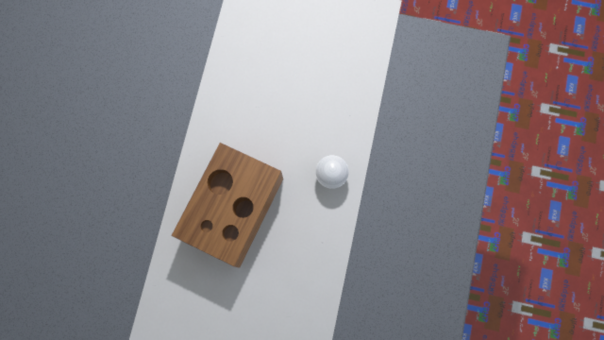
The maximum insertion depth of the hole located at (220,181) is 2 cm.
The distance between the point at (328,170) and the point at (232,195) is 11 cm.
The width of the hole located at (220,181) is 3 cm.
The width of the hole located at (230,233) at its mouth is 2 cm.
